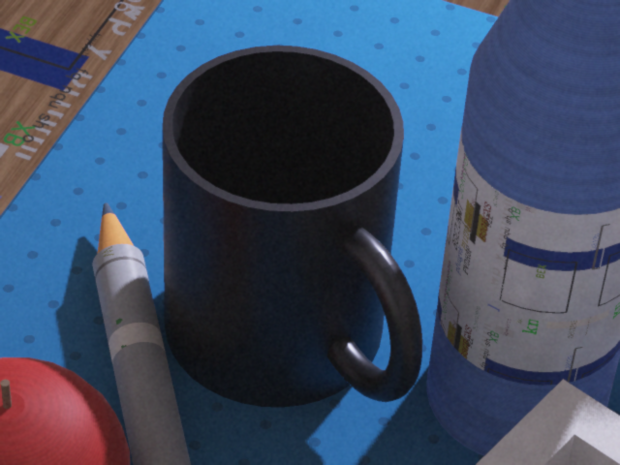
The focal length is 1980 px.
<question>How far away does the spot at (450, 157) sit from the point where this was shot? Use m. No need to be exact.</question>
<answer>Approx. 0.73 m</answer>
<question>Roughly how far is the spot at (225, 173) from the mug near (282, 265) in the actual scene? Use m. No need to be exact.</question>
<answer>Approx. 0.07 m</answer>
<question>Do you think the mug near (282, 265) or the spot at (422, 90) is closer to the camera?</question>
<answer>The mug near (282, 265)</answer>
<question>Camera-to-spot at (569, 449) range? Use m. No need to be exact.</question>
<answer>Approx. 0.55 m</answer>
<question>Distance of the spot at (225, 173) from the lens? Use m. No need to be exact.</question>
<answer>Approx. 0.66 m</answer>
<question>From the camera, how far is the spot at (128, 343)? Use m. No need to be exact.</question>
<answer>Approx. 0.64 m</answer>
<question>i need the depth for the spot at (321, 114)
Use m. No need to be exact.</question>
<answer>Approx. 0.65 m</answer>
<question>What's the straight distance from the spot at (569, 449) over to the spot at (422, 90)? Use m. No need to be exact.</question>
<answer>Approx. 0.24 m</answer>
